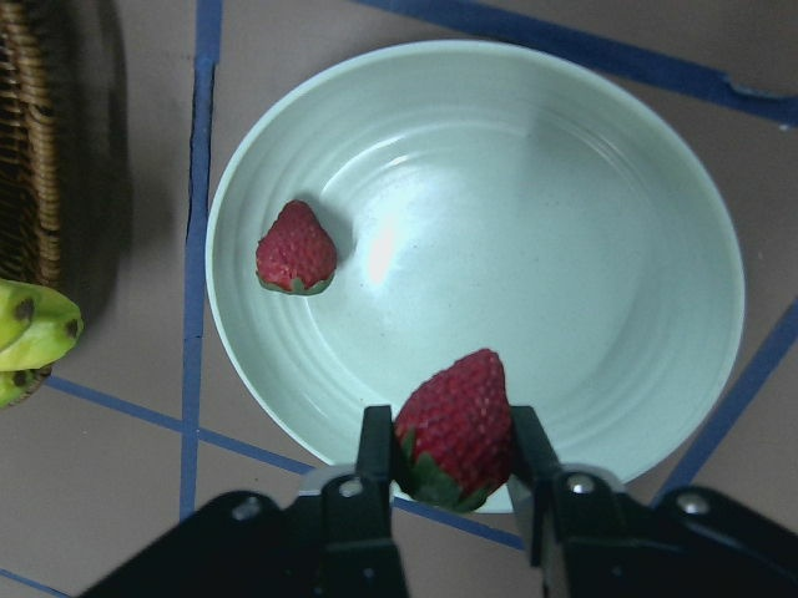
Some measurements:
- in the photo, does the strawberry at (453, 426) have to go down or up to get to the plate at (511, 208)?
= up
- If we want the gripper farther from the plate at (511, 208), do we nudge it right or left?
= left
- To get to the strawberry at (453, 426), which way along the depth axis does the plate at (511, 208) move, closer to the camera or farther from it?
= closer
